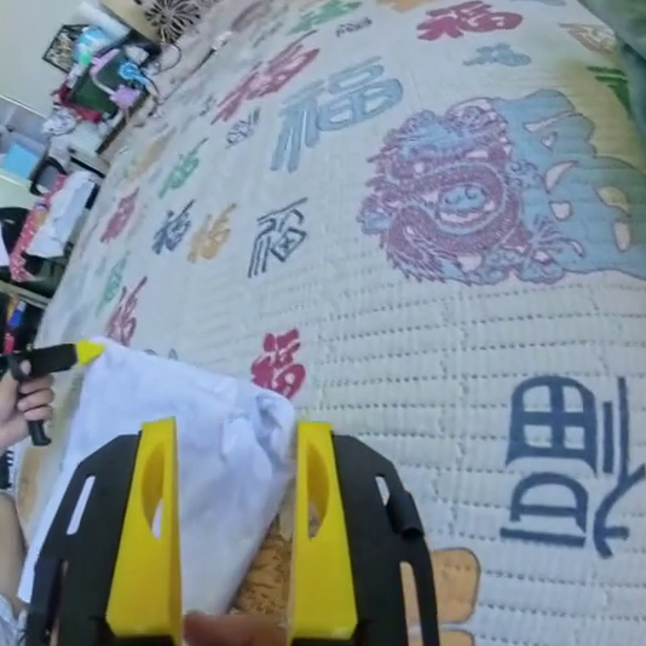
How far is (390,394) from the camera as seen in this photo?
0.16m

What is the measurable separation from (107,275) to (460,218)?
21.21 inches

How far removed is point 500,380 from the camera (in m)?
0.14

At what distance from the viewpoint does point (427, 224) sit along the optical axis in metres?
0.20

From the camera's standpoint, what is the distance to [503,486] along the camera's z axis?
4.61 inches

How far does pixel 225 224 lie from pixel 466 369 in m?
0.26

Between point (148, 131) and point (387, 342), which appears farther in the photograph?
point (148, 131)

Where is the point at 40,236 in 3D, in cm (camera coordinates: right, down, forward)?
(-115.4, -47.1, 114.2)

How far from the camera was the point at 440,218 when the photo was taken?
19.3 centimetres

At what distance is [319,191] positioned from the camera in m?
0.26

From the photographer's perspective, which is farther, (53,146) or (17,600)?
(53,146)

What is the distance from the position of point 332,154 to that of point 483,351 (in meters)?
0.20

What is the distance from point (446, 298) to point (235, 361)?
141 millimetres

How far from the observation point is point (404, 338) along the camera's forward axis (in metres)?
0.17

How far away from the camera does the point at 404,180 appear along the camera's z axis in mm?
220

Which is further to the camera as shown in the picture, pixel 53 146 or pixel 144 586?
pixel 53 146

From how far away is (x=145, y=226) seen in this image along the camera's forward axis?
460 millimetres

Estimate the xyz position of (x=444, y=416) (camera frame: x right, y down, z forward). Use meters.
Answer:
(0.054, 0.037, 0.143)

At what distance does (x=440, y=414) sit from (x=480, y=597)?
77mm

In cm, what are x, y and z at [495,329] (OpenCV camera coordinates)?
(7.8, -0.1, 15.0)

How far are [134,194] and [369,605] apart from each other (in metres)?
0.74

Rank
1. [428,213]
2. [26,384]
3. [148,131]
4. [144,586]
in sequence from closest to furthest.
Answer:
[144,586], [428,213], [26,384], [148,131]

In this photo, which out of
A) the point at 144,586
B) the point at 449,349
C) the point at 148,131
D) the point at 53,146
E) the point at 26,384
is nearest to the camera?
the point at 144,586
